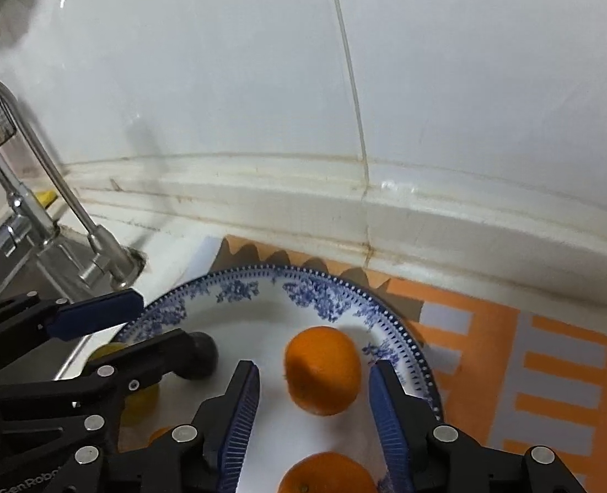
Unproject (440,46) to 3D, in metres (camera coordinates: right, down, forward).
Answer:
(0.063, -0.096, 0.130)

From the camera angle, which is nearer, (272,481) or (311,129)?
(272,481)

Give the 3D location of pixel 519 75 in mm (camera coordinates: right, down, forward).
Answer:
(98, -82, 119)

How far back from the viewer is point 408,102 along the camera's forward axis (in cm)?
16.2

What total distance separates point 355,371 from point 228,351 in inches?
3.55

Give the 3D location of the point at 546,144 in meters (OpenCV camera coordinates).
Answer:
(0.120, -0.054, 0.133)

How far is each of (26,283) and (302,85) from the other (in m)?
0.466

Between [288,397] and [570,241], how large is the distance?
6.98 inches

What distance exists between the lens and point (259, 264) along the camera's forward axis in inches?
8.90

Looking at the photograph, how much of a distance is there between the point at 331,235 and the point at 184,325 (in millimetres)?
119

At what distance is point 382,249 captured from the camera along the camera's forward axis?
0.736 ft

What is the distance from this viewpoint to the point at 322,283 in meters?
0.203

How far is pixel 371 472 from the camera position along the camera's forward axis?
0.402 ft

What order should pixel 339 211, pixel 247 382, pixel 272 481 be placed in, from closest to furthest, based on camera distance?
pixel 247 382, pixel 272 481, pixel 339 211

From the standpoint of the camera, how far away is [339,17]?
0.468 ft

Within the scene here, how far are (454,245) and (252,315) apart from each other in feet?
0.428

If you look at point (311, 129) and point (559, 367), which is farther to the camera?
point (311, 129)

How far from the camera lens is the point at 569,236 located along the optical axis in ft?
0.480

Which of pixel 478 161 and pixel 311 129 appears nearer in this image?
pixel 478 161

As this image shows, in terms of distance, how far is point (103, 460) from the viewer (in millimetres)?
58

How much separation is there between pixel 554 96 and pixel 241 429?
0.184 meters

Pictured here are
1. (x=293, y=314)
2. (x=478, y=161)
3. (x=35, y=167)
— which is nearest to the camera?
(x=478, y=161)

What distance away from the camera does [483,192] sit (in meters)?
0.172
